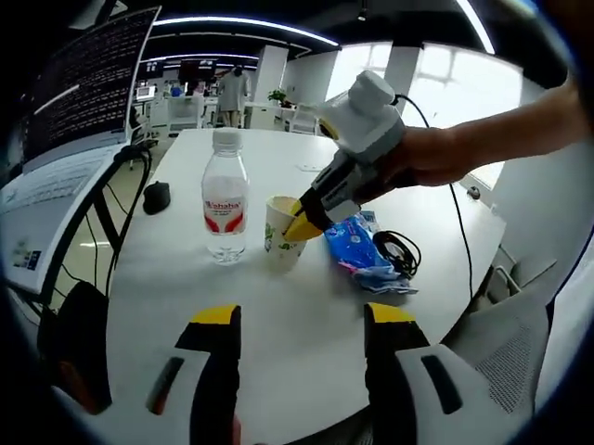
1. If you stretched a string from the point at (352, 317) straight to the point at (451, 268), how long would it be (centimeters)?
31.6 centimeters
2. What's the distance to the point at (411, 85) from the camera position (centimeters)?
222.7 centimeters
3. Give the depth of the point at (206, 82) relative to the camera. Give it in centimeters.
230.7 centimeters
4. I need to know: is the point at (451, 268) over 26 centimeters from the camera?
Yes
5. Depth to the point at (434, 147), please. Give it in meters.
0.146 meters
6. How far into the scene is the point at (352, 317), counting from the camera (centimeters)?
22.9 centimeters
